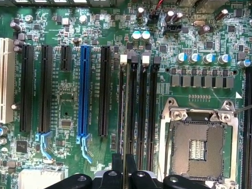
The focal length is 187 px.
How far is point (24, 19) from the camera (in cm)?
19.9
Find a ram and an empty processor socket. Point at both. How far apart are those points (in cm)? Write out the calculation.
Ram: pixel (122, 115), depth ≈ 19.1 cm
Empty processor socket: pixel (198, 148), depth ≈ 18.6 cm
Difference across the image ≈ 8.3 cm
Depth difference = 19.1 - 18.6 = 0.5 cm
Straight-line distance = √(difference across the image² + depth difference²) = √(8.3² + 0.5²) = 8.3 cm
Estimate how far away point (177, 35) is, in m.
0.19
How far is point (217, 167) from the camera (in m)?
0.18
